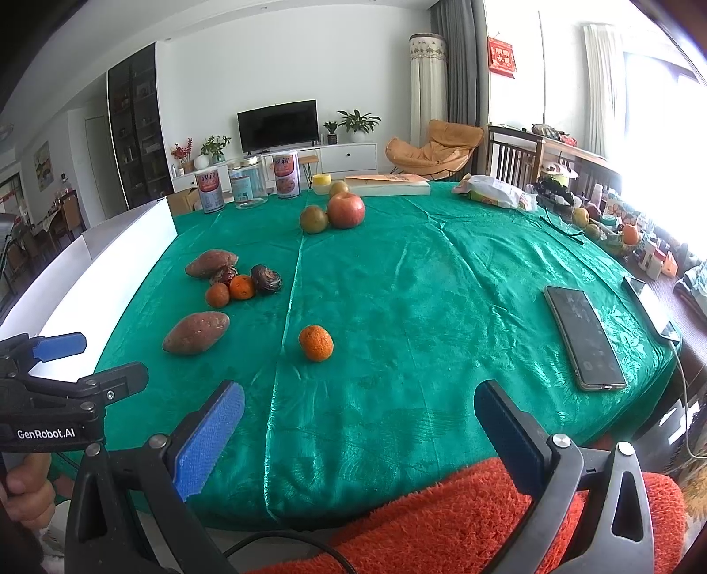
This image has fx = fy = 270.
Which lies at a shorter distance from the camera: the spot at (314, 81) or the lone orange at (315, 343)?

lone orange at (315, 343)

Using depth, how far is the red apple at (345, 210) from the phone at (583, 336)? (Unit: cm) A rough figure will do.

39

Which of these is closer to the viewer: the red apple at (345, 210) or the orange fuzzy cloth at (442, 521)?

orange fuzzy cloth

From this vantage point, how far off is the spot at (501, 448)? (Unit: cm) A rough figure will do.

8

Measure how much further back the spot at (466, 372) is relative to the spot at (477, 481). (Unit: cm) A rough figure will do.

9

